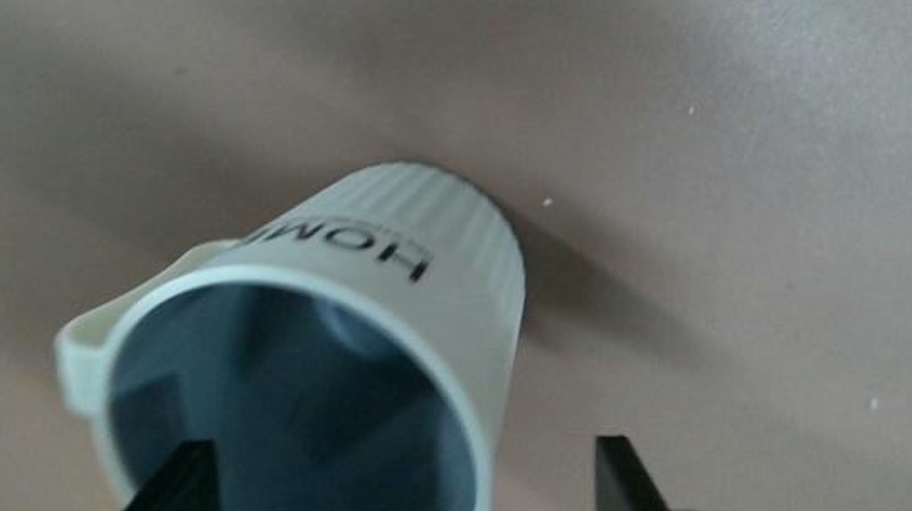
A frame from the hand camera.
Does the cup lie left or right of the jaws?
left
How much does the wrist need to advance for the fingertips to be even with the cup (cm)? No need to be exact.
5cm
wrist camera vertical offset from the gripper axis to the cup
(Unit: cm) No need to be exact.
up 1cm
